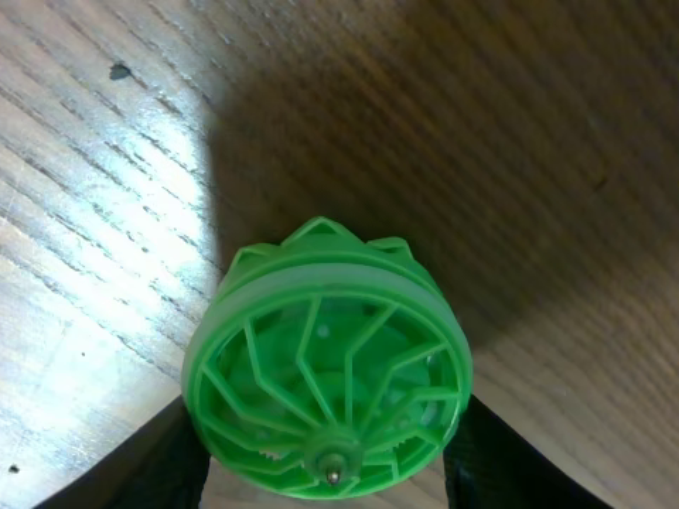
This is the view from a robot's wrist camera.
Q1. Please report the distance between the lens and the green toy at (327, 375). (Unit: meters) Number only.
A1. 0.078

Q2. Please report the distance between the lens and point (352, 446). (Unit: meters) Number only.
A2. 0.078

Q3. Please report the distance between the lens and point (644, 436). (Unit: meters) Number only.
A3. 0.124

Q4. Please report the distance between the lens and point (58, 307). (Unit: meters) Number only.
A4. 0.096

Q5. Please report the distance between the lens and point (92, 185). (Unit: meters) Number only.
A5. 0.085

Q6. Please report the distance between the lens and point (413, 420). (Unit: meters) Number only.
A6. 0.083

